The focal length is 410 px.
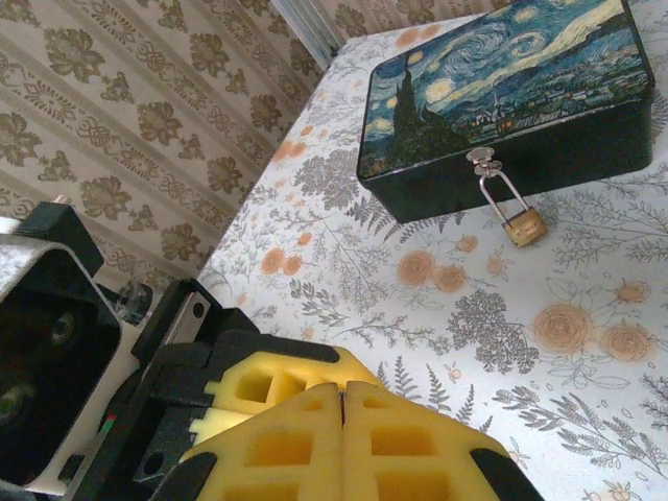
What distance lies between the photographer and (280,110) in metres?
0.776

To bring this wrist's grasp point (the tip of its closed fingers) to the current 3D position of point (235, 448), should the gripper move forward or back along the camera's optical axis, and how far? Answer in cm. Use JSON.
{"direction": "back", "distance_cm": 2.8}

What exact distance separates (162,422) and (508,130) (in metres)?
0.318

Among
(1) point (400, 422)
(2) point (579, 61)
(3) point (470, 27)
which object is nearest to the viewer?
(1) point (400, 422)

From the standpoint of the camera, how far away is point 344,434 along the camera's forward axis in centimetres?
6.8

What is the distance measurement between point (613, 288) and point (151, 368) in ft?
1.063

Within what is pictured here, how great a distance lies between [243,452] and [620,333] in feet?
1.044

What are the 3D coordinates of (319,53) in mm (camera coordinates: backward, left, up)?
(-793, 33, 384)

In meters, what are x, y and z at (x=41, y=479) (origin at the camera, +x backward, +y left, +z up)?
(-0.129, 0.094, -0.073)

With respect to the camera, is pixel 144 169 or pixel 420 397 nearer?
pixel 420 397

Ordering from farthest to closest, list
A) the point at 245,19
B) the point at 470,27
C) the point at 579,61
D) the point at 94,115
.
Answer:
the point at 245,19, the point at 94,115, the point at 470,27, the point at 579,61

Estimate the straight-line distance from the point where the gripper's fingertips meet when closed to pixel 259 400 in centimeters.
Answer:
4.0

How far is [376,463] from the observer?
2.37 inches

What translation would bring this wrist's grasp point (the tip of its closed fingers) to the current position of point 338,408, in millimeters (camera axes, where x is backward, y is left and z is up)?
(16, 1, 5)

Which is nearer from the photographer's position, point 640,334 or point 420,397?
point 640,334

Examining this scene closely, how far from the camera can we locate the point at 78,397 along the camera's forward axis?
10.8 centimetres

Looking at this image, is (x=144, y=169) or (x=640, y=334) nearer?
(x=640, y=334)

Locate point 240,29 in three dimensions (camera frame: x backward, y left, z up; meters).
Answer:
(-0.689, 0.164, 0.376)

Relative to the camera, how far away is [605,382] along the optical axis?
0.283m

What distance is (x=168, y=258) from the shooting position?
69.0cm

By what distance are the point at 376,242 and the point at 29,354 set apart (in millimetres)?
395

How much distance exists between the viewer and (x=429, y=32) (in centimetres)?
60.7

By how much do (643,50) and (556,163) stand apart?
0.310 ft

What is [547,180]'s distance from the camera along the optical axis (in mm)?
362

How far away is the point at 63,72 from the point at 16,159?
130 mm

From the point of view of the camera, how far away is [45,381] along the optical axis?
0.096 m

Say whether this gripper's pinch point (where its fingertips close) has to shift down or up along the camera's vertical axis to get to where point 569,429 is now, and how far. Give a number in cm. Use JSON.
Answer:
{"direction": "down", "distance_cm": 9.0}
